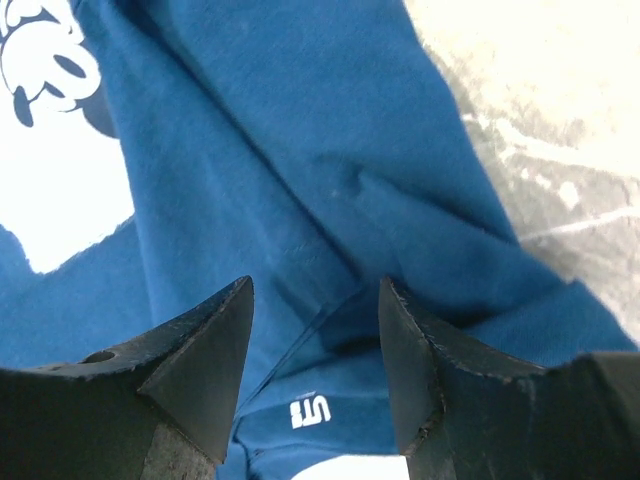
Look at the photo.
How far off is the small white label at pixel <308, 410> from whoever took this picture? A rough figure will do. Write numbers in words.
seven inches
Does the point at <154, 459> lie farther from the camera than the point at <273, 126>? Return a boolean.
false
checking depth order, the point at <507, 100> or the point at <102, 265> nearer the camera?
the point at <507, 100>
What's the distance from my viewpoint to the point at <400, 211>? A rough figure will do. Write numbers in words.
five inches
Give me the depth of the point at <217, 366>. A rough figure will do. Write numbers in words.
four inches
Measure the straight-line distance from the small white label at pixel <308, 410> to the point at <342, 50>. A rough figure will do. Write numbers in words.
six inches
